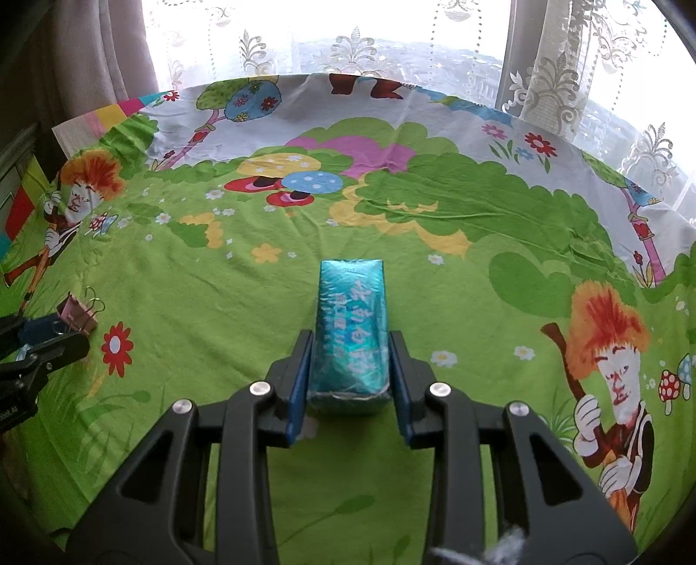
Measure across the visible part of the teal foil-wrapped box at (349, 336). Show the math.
Real size ≈ 2.9 cm
Edges: (314, 336), (388, 336)
Size in the image = 388 - 314 = 74 px
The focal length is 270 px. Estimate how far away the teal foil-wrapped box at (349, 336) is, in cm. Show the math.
Depth = focal length * real size / size in the image = 270 * 2.9 / 74 = 10.6 cm
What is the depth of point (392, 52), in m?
0.264
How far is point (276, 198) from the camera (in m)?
0.206
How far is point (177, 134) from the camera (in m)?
0.306
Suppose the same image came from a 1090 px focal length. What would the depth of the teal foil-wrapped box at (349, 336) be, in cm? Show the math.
Depth = focal length * real size / size in the image = 1090 * 2.9 / 74 = 42.7 cm
